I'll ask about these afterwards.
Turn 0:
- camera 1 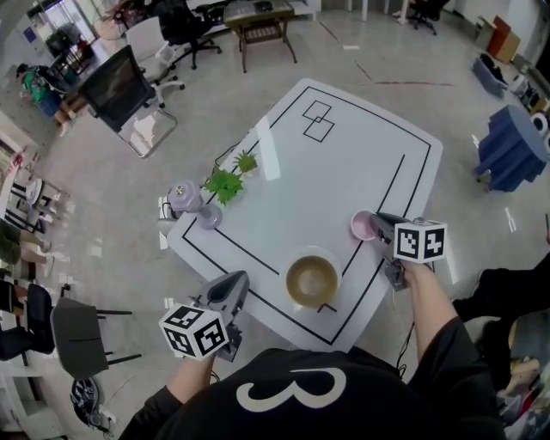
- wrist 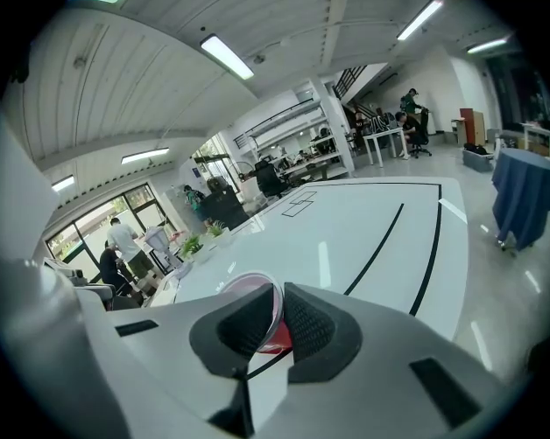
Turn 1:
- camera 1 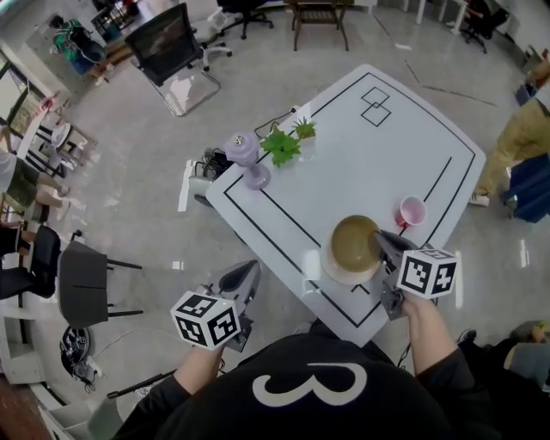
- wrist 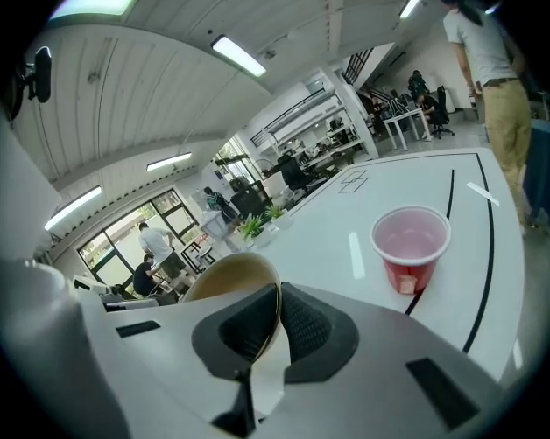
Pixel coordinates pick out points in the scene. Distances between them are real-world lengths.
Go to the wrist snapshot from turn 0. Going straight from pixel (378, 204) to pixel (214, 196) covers 1.72 metres.
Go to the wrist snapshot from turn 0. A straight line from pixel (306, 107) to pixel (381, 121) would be 1.67 metres long.
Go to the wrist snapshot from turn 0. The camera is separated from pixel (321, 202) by 0.39 metres.
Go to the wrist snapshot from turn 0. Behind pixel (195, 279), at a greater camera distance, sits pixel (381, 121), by 1.61 metres.
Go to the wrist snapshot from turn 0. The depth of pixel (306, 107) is 2.41 metres.
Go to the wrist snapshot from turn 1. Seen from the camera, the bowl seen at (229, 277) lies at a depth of 0.14 metres.
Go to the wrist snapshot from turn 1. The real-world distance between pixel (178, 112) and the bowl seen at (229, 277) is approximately 3.04 metres.
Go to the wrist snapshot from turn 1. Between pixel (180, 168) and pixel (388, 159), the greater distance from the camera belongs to pixel (180, 168).
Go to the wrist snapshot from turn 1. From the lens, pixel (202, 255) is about 2.36 metres away.
